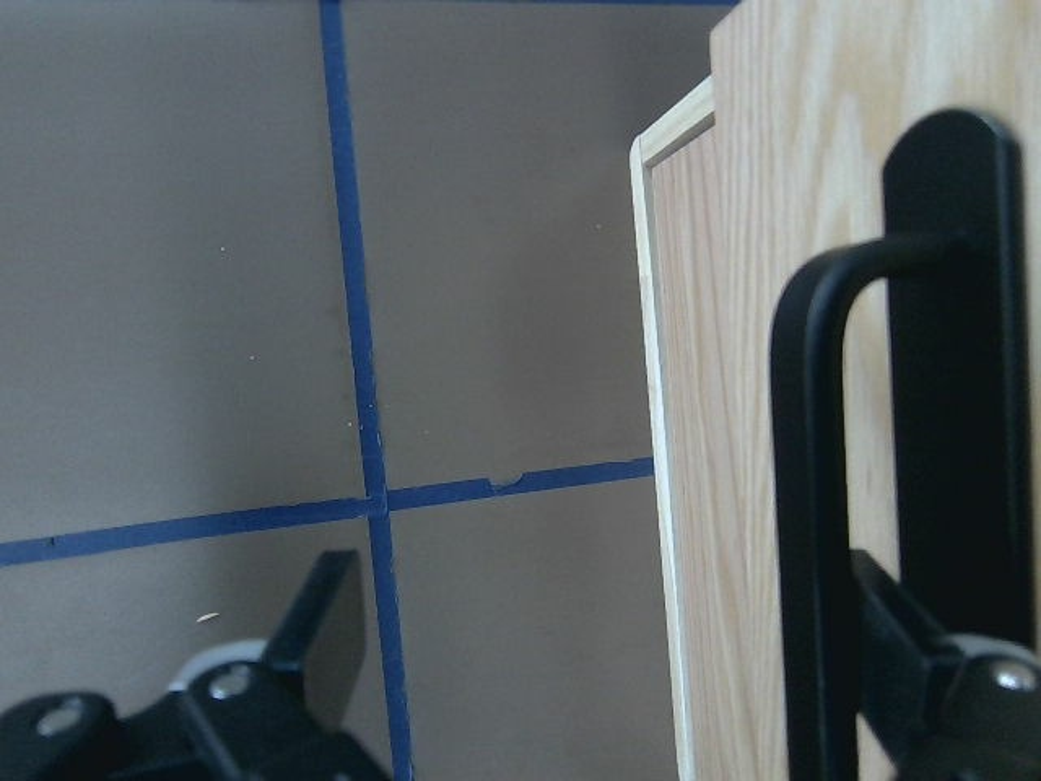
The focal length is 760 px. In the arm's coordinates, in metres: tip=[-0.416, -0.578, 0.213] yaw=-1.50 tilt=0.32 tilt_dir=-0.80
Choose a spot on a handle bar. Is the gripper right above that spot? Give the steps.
Handle bar: pixel (814, 490)
Spot straight below the gripper: (462, 469)
Error right in the image ≈ 0.029 m
Error up in the image ≈ 0.021 m (measured in the arm's xy plane; from this camera angle, the point appears below the landing spot)
Image right, in the arm's axes = (cos(yaw), sin(yaw)) = (cos(-1.50), sin(-1.50)) = (0.071, -0.997)
Image up, in the arm's axes = (-sin(yaw), cos(yaw)) = (0.997, 0.071)
Move = error right * image right + error up * image up = 0.029 * (0.071, -0.997) + 0.021 * (0.997, 0.071) = (0.023, -0.027) m
Goal = tip + move = (-0.416, -0.578) + (0.023, -0.027) = (-0.393, -0.605) m
Distance to move = sqrt(0.023^2 + (-0.027)^2) = 0.035 m
Lined up (within 0.02 m)? 0.035 >= 0.02, so no
